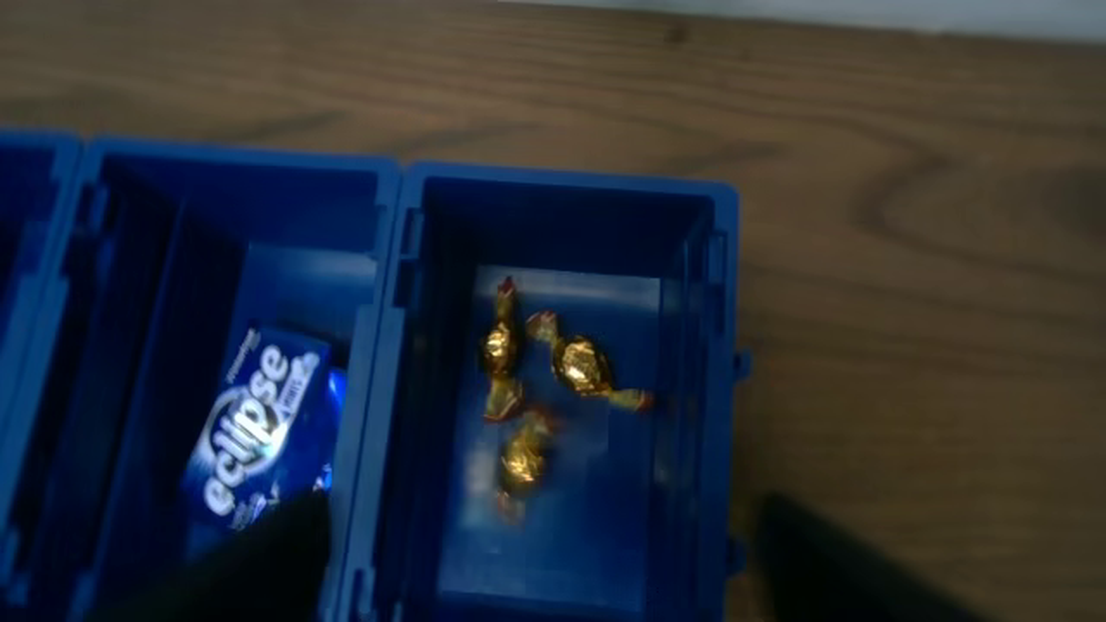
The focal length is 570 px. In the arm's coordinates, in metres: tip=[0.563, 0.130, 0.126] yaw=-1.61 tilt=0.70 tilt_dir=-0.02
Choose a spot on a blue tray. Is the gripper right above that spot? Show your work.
Blue tray: pixel (571, 187)
Where the gripper would land: (557, 458)
Offset right in the image ≈ 0.003 m
Offset up in the image ≈ 0.083 m
Image right, in the arm's axes = (cos(yaw), sin(yaw)) = (cos(-1.61), sin(-1.61)) = (-0.039, -0.999)
Image up, in the arm's axes = (-sin(yaw), cos(yaw)) = (0.999, -0.039)
Move = offset right × image right + offset up × image up = 0.003 × (-0.039, -0.999) + 0.083 × (0.999, -0.039) = (0.083, -0.006) m
Target = tip + move = (0.563, 0.130) + (0.083, -0.006) = (0.646, 0.124) m
Distance to move = √(0.083² + (-0.006)²) = 0.083 m
Lined up (within 0.02 m)? 0.083 ≥ 0.02, so no
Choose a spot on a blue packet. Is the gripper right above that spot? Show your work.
Blue packet: pixel (260, 424)
Where the gripper would land: (557, 458)
Offset right in the image ≈ -0.108 m
Offset up in the image ≈ 0.010 m
Image right, in the arm's axes = (cos(yaw), sin(yaw)) = (cos(-1.61), sin(-1.61)) = (-0.039, -0.999)
Image up, in the arm's axes = (-sin(yaw), cos(yaw)) = (0.999, -0.039)
Move = offset right × image right + offset up × image up = -0.108 × (-0.039, -0.999) + 0.010 × (0.999, -0.039) = (0.014, 0.108) m
Target = tip + move = (0.563, 0.130) + (0.014, 0.108) = (0.577, 0.238) m
Distance to move = √(0.014² + 0.108²) = 0.109 m
Lined up (within 0.02 m)? 0.109 ≥ 0.02, so no
